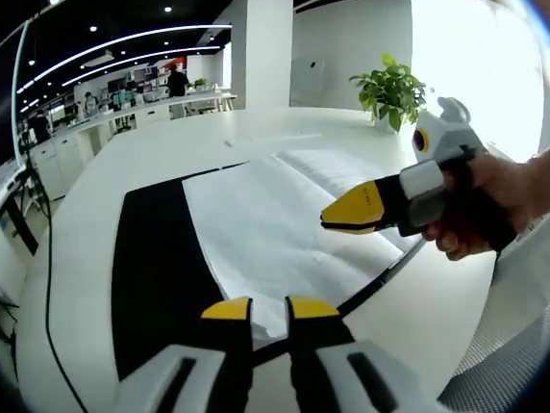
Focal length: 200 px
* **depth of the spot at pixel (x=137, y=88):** 3.32 m
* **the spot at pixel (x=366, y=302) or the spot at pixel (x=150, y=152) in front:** The spot at pixel (x=366, y=302)
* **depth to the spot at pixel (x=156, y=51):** 4.07 m
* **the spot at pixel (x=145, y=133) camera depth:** 0.66 m
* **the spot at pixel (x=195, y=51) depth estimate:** 4.75 m
